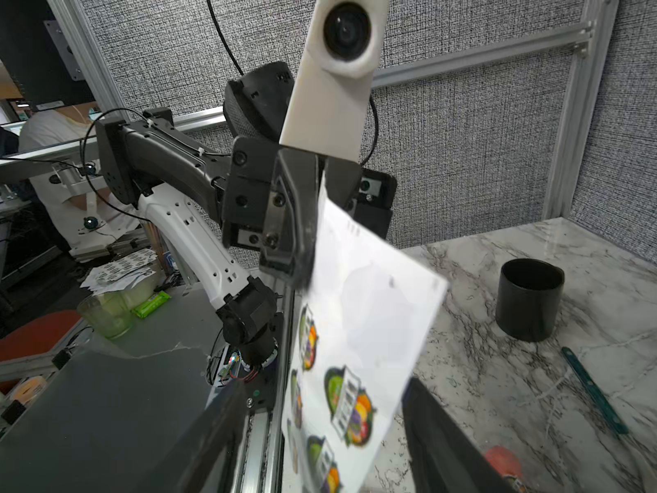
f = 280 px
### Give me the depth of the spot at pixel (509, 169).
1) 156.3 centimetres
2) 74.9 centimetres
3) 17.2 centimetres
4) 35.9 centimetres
2) 74.9 centimetres

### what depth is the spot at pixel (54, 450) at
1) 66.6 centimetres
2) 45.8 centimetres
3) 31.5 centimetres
2) 45.8 centimetres

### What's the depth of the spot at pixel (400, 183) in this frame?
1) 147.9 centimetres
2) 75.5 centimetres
2) 75.5 centimetres

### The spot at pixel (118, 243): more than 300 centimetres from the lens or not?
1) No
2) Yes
1) No

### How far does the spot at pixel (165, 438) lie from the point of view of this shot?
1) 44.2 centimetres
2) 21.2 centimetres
1) 44.2 centimetres

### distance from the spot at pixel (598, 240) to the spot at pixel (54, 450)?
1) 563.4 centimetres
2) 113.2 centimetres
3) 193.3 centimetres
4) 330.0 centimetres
2) 113.2 centimetres

